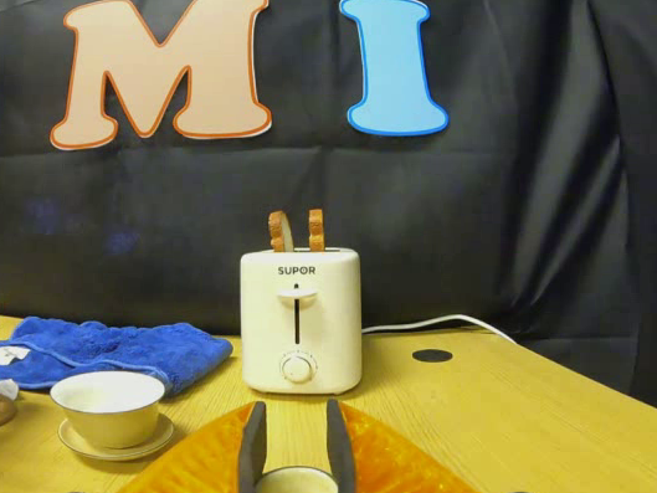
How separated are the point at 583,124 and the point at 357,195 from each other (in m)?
0.439

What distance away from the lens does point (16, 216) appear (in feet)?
1.809

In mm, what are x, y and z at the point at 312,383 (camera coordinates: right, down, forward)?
(-15, 160, 386)

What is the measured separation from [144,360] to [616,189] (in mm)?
781

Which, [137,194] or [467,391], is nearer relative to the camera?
[467,391]

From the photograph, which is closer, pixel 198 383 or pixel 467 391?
pixel 467 391

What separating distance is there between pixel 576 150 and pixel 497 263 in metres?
0.270

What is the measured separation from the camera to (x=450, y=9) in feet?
1.954

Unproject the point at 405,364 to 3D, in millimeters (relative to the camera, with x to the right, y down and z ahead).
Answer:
(103, 177, 498)

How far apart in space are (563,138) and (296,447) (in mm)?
664

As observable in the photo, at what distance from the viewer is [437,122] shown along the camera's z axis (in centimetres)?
60.0

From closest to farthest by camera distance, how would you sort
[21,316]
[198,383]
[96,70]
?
1. [198,383]
2. [96,70]
3. [21,316]

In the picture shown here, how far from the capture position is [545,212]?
0.603m

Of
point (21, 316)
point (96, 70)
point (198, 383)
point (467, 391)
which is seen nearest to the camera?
point (467, 391)

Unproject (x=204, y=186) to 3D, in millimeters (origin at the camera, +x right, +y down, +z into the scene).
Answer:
(-192, -105, 586)

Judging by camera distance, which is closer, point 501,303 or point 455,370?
point 455,370

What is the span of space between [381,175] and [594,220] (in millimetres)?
393

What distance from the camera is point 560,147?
0.589 meters

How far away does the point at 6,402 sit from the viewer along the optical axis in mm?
268

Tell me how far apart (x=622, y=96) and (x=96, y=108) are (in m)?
0.916

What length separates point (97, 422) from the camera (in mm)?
217

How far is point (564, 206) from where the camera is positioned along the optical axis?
597 millimetres

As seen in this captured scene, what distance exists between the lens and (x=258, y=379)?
39.7 cm
